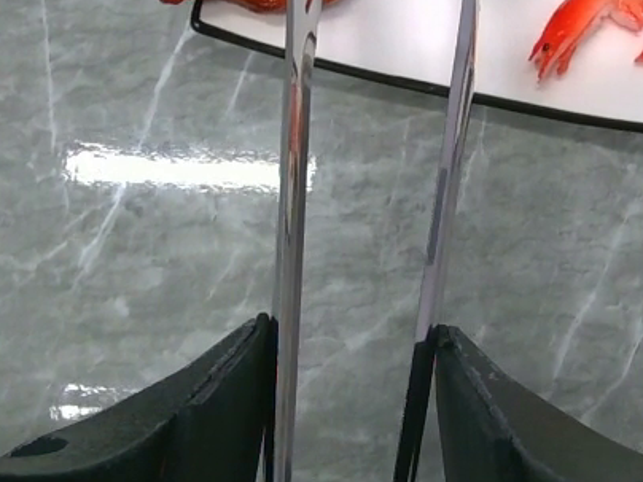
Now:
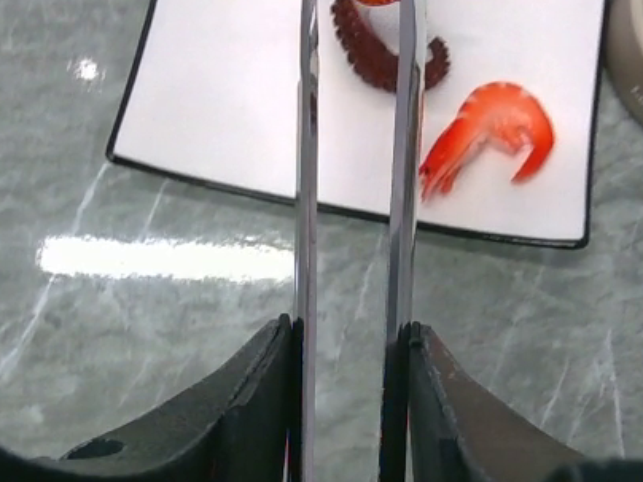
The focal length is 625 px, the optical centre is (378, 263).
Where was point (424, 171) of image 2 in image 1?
[540, 49]
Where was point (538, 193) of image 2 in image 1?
out of view
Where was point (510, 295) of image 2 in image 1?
[621, 189]
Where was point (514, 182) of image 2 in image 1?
[638, 62]
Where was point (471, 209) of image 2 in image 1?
[588, 92]
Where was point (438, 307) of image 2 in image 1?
[543, 201]
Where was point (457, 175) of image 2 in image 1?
[574, 55]
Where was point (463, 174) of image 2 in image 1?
[581, 53]
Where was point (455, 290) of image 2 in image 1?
[563, 183]
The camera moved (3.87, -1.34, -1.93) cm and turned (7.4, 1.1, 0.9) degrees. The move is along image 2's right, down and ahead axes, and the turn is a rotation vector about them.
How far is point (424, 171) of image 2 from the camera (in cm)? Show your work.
Same point in image 1: (540, 49)
Lens distortion: small
Without the rotation = (540, 49) rotated by (-7.4, -1.1, -0.9) degrees = (519, 134)
Parallax in x = 519 - 424 = 95 px
Pixels from centre = 519 - 378 = 141 px
Depth = (focal length * move right - pixels from centre * move ahead) / parallax = (625 * 3.87 - 141 * (-1.93)) / 95 = (2418.75 - (-272.13)) / 95 = 2690.88 / 95 = 28.3 cm
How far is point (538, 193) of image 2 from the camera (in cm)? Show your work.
Same point in image 1: out of view, so can't triangulate
Depth by eye: about 28.2 cm
